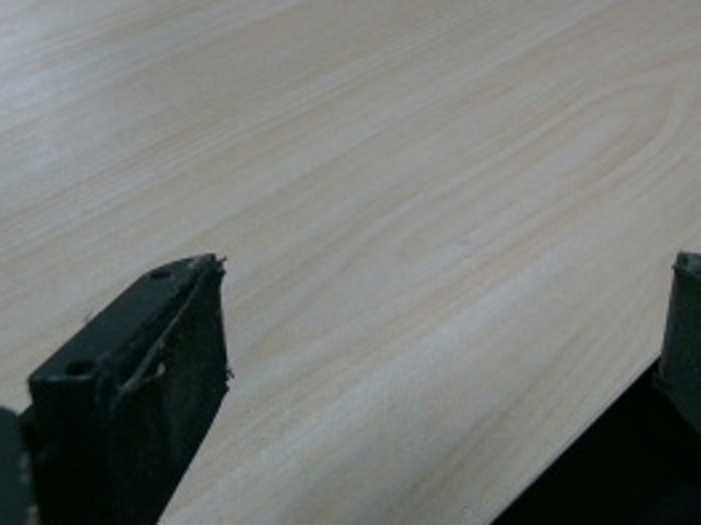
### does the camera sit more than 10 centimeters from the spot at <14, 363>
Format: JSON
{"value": true}

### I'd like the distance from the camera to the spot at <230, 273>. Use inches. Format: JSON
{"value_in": 6.6}

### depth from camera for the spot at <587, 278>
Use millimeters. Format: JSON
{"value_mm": 164}

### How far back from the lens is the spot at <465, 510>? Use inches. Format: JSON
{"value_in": 5.1}

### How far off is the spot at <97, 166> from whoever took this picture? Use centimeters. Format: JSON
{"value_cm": 19.2}

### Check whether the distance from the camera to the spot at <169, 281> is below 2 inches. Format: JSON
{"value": false}

